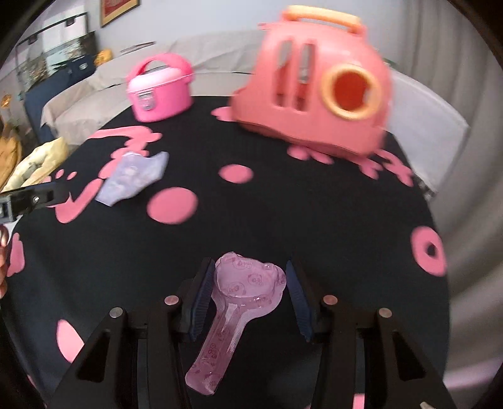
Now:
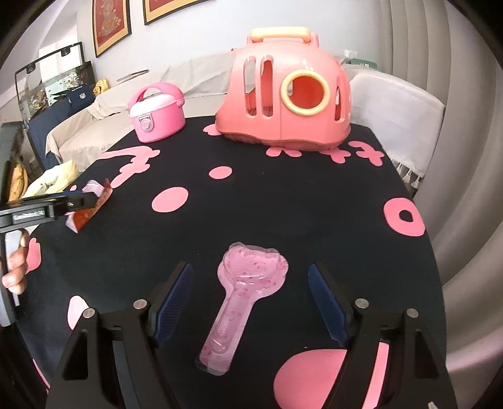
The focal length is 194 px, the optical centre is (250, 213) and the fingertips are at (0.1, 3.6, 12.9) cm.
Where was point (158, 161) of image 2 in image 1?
[158, 148]
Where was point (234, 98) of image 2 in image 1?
[260, 83]
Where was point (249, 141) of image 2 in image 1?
[268, 135]
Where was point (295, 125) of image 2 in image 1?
[331, 126]
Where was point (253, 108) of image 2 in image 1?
[281, 98]
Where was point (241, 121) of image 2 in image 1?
[265, 111]
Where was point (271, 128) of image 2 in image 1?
[301, 125]
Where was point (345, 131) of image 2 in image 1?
[378, 140]
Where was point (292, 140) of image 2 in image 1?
[324, 143]
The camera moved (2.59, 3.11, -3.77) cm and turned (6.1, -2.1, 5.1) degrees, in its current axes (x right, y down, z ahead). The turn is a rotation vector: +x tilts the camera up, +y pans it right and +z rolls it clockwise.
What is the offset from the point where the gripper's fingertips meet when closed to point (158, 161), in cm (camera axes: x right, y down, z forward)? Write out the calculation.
Same point in image 1: (158, 148)
Lens distortion: large, but it mostly cancels out here
Without the rotation = (158, 148) rotated by (-6.1, 2.1, -5.1) degrees = (165, 179)
Parallax in y = 179 - 161 = 18 px
Pixels from centre = 179 - 213 = -34 px
Depth = (focal length * move down - pixels from centre * move ahead) / parallax = (194 * 3.11 - (-34) * (-3.77)) / 18 = (603.34 - 128.18) / 18 = 475.16 / 18 = 26.4 cm
Right of the camera: about -13.9 cm
Down from the camera: about -7.9 cm
Offset = (right, down, depth) - fingertips = (-13.9, -7.9, 26.4) - (0.1, 3.6, 12.9) = (-14.0, -11.5, 13.5) cm
Is that point where the fingertips would close? no
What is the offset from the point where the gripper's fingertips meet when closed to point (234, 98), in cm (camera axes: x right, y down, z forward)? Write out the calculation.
Same point in image 1: (260, 83)
Lens distortion: too large to triangulate
Depth by eye: about 22.0 cm
Right of the camera: about -2.0 cm
Down from the camera: about -14.9 cm
Offset = (right, down, depth) - fingertips = (-2.0, -14.9, 22.0) - (0.1, 3.6, 12.9) = (-2.1, -18.5, 9.1) cm
Is that point where the fingertips would close? no
